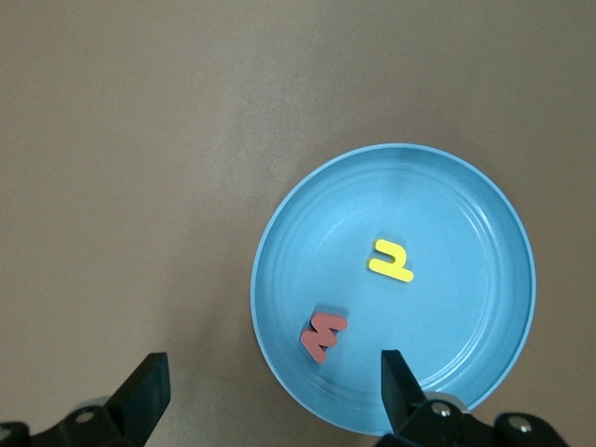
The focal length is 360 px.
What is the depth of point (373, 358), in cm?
26.1
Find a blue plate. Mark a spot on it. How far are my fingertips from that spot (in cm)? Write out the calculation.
Where the fingertips would meet: at (276, 356), depth ~ 16.4 cm
Blue plate: at (458, 321), depth ~ 26.4 cm
Forward = object depth - fingertip depth = 26.4 - 16.4 = 10.0 cm
Right of the fingertips ~ 12.8 cm
Down from the fingertips ~ 1.2 cm
Straight-line distance = sqrt(forward**2 + right**2 + down**2) = sqrt(10.0**2 + 12.8**2 + 1.2**2) = 16.3 cm
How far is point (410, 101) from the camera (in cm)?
26.6
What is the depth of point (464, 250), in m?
0.263
